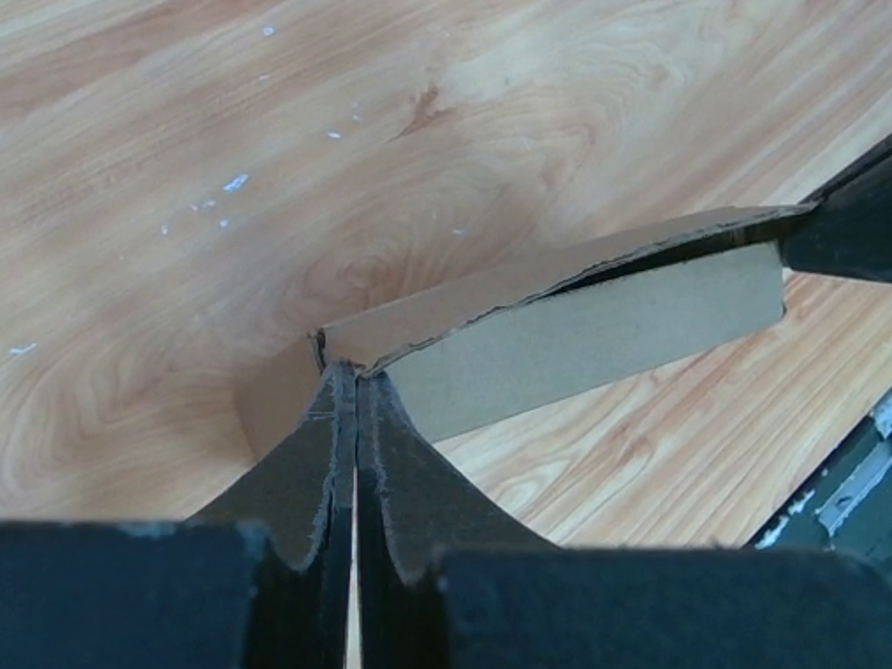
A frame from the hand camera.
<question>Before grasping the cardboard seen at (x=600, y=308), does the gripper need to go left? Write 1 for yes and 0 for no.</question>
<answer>0</answer>
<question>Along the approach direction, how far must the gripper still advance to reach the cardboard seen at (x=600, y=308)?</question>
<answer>2.6 cm.</answer>
